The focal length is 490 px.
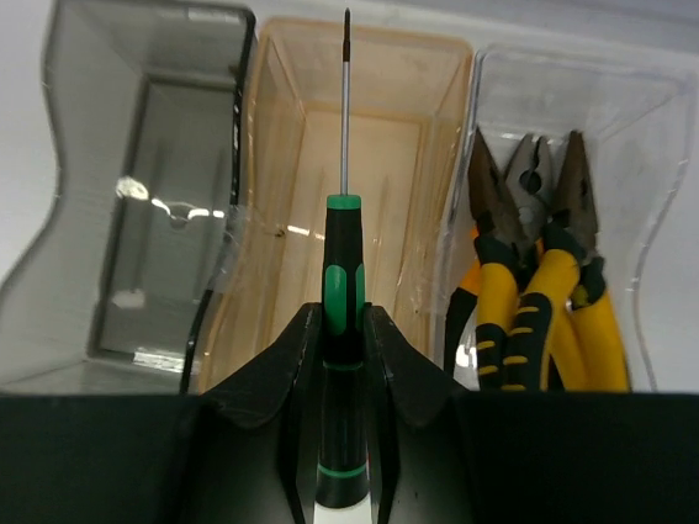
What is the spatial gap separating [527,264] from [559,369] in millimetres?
44

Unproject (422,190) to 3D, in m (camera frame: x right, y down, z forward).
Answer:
(0.035, -0.035, 0.235)

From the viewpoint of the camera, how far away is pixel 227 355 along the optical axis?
7.56 inches

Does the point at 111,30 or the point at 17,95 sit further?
the point at 17,95

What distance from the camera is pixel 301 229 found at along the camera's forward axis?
240mm

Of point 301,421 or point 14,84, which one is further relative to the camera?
point 14,84

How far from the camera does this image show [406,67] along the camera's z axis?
197mm

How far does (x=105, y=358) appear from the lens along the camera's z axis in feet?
0.778

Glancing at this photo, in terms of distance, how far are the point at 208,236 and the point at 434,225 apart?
0.110 m

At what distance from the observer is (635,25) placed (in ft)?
0.796

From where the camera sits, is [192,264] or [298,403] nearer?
[298,403]

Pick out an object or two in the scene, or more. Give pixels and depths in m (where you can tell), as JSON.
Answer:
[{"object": "smoky grey bin", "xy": [137, 138], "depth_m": 0.243}, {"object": "orange-tinted bin", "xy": [359, 89], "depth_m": 0.220}, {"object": "clear bin", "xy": [593, 126]}, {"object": "black-green screwdriver", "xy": [344, 274], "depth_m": 0.132}]

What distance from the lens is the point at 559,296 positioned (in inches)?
6.92

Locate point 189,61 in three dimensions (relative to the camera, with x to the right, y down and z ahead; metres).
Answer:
(-0.075, -0.094, 0.222)

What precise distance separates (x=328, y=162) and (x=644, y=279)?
0.163m

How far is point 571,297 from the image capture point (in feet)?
0.642

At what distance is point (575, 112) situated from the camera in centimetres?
21.8

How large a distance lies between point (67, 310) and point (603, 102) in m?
0.250
